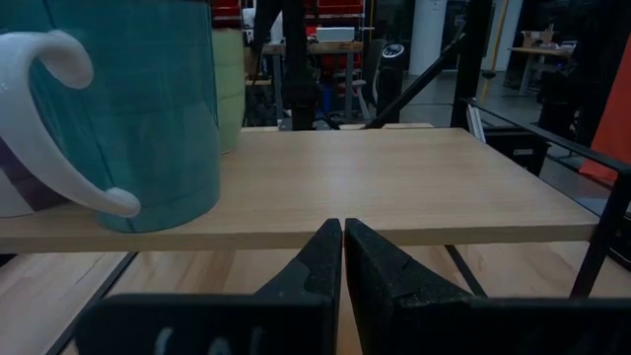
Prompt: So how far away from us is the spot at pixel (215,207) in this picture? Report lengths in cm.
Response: 20.7 centimeters, roughly.

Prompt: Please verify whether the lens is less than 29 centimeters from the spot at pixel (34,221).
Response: Yes

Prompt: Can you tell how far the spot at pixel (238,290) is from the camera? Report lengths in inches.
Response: 13.0 inches, roughly.

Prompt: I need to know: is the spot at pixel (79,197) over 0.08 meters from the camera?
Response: Yes

